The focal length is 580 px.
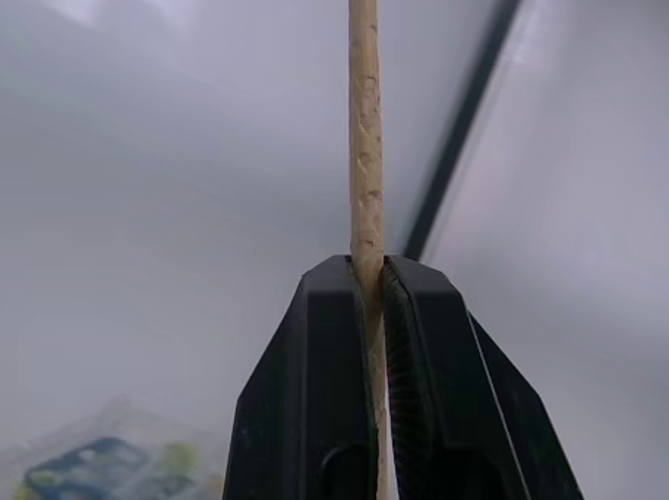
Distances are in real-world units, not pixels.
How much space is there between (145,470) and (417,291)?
1.682 feet

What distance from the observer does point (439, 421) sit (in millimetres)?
64

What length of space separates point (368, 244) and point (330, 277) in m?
0.015

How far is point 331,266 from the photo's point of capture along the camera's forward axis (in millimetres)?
88

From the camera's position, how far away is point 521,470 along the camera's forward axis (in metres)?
0.062

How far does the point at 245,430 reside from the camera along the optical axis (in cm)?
6.5

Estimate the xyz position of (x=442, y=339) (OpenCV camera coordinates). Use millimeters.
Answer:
(13, 11, 72)

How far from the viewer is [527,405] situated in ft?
0.223

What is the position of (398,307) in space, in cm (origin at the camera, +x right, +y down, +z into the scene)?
(0.9, 0.8, 8.1)

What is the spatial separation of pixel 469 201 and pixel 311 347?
0.734m

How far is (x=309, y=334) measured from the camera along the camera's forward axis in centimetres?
7.1

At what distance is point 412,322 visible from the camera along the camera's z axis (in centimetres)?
7.5

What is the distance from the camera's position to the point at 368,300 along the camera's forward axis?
92mm

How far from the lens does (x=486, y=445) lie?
6.3cm

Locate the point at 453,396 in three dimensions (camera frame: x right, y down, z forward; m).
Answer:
(0.013, 0.017, 0.066)
